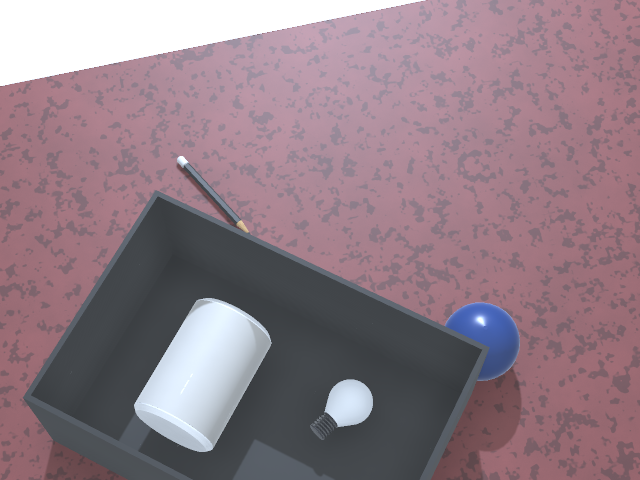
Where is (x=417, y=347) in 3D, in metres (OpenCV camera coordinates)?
(0.081, 0.089, 1.006)

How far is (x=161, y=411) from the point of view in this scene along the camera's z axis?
3.170 ft

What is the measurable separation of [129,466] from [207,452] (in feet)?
0.289

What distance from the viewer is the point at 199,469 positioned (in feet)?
3.349

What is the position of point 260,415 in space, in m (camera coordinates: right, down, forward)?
(-0.051, 0.150, 1.041)

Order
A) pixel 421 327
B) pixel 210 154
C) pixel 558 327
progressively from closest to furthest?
pixel 421 327
pixel 558 327
pixel 210 154

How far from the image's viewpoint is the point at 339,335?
1072mm

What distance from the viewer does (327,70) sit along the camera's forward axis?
1.191m

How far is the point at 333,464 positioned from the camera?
3.357ft

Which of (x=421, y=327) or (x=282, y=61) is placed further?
(x=282, y=61)

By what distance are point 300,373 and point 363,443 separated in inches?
3.24

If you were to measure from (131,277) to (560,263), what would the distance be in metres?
0.386

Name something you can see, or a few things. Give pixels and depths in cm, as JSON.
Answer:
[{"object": "ball", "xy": [489, 333], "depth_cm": 100.6}, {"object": "bulb", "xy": [344, 407], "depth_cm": 100.8}]

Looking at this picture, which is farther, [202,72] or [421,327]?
[202,72]

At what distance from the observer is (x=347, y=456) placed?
102.6 centimetres

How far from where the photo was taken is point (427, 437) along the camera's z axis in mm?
1033

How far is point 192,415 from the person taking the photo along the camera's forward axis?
3.176 ft

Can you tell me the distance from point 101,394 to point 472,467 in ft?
1.061
